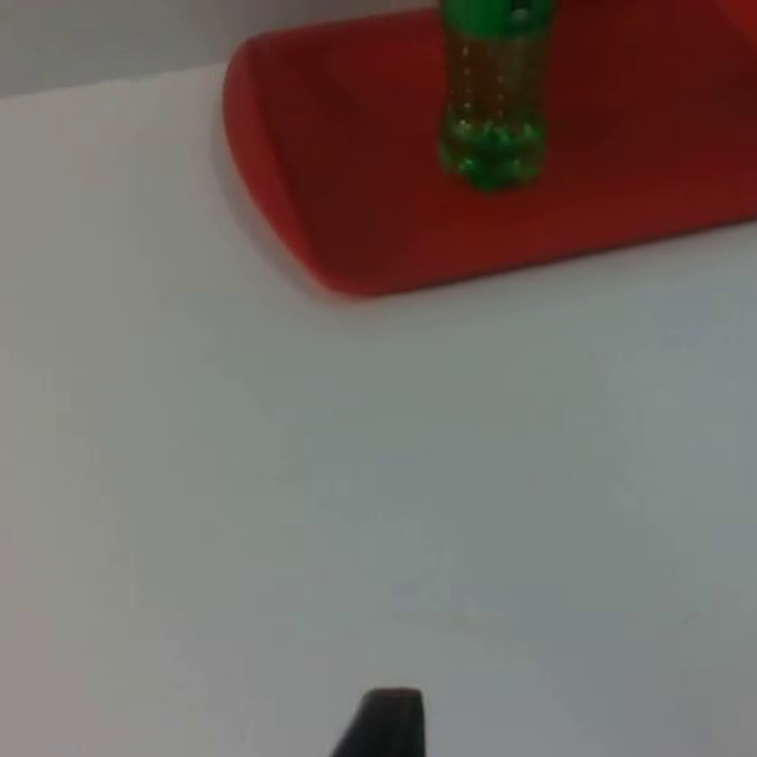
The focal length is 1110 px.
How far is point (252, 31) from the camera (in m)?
0.714
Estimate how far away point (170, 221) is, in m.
0.623
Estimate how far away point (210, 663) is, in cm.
44.6
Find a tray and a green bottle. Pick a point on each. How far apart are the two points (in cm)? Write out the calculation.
Tray: at (701, 113), depth ≈ 68.9 cm
Green bottle: at (495, 37), depth ≈ 56.1 cm
Offset in the image plane ≈ 13.0 cm
Depth offset = 68.9 - 56.1 = 12.8 cm
Straight-line distance = √(offset in the image plane² + depth offset²) = √(13.0² + 12.8²) = 18.2 cm
